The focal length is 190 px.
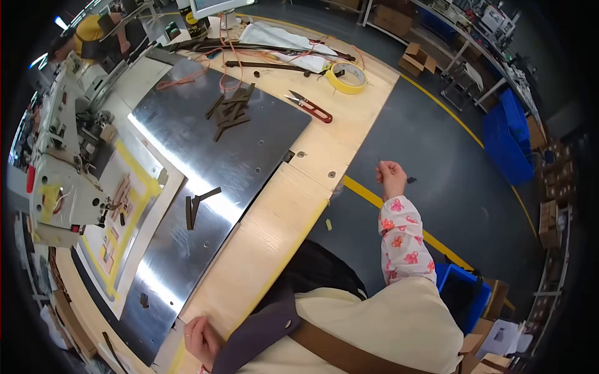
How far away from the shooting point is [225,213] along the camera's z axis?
0.307 meters

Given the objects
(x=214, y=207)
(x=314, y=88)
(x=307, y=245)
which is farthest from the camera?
(x=307, y=245)

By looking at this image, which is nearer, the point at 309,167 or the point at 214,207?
the point at 214,207

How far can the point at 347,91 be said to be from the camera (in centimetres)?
39.7

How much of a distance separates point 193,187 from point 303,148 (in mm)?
218

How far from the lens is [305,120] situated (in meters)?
0.360

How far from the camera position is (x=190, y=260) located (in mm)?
284

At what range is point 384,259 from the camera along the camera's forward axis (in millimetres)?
360

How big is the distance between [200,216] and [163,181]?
11.5 centimetres

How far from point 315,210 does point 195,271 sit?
24.5cm

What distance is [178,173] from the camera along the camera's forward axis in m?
0.314

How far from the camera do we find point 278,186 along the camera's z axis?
33.5 centimetres

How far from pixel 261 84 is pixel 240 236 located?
1.068 feet

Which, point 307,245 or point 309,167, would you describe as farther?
point 307,245

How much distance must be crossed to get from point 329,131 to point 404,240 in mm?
268

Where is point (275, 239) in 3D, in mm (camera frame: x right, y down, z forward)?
(-42, 94, 310)

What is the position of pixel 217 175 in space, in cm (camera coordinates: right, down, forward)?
(-14.7, -1.5, 32.3)

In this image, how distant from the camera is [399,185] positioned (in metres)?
0.390

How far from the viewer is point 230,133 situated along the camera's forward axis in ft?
1.127

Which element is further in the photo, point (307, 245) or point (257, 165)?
point (307, 245)

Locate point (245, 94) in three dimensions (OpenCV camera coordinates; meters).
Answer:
(-0.115, -0.191, 0.364)

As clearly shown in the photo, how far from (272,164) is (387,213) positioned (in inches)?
9.93

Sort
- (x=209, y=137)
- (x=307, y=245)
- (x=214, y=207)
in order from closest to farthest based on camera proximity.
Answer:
(x=214, y=207) < (x=209, y=137) < (x=307, y=245)
